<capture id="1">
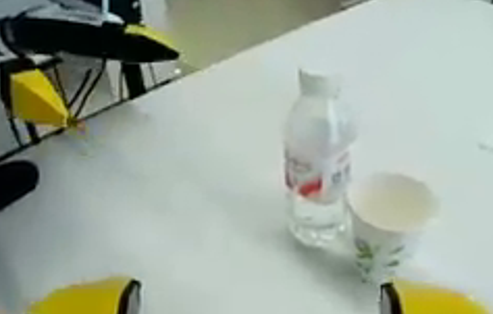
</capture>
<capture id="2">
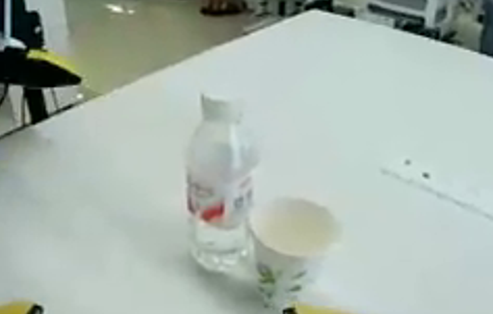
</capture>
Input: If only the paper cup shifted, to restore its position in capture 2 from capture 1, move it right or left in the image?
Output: left
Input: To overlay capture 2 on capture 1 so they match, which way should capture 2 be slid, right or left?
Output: right
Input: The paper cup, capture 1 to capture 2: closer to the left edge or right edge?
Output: left edge
